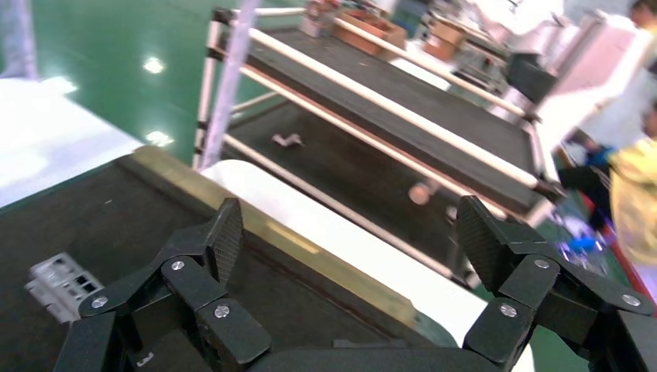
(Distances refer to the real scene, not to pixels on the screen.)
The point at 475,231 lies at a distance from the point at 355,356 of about 9 centimeters.
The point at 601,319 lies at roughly 9 centimeters from the camera.
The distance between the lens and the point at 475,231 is 14 centimeters.
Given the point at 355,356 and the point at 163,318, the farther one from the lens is the point at 163,318.
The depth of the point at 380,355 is 7 centimeters.
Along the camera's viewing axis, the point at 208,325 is 8 centimeters out.
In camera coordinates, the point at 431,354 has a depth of 7 centimeters.
